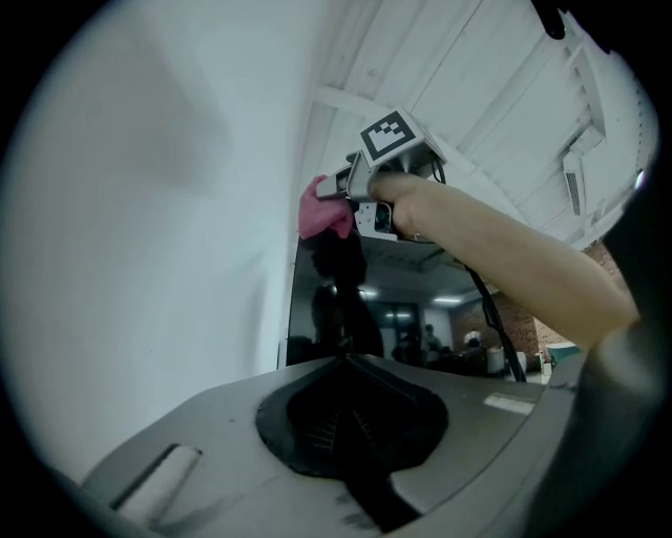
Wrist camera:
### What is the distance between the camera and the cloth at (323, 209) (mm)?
241 mm

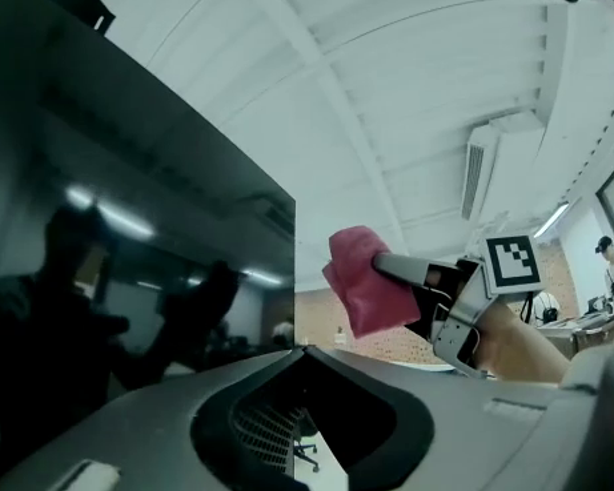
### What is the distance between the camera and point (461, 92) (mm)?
1105 mm

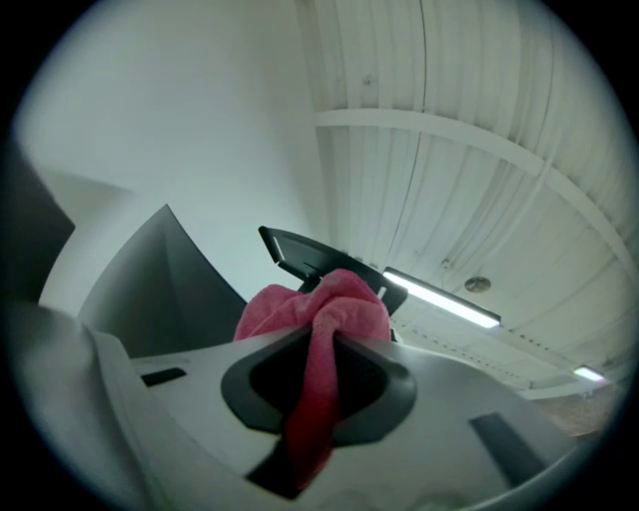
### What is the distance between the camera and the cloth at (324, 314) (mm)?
105 mm

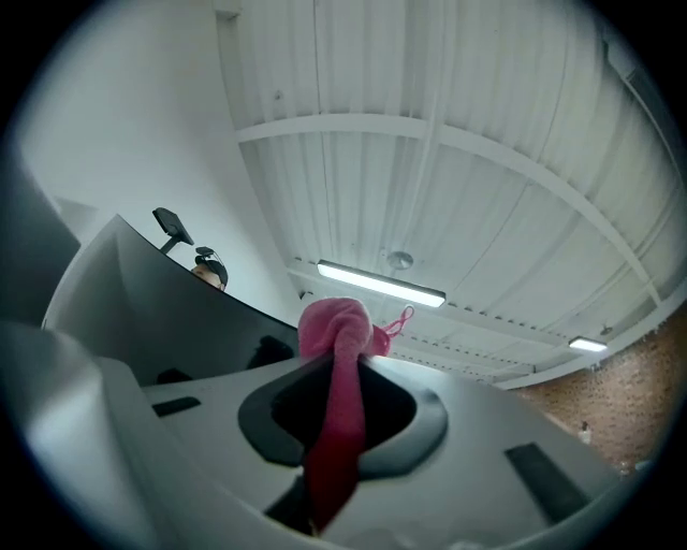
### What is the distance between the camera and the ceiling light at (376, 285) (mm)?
1379 mm

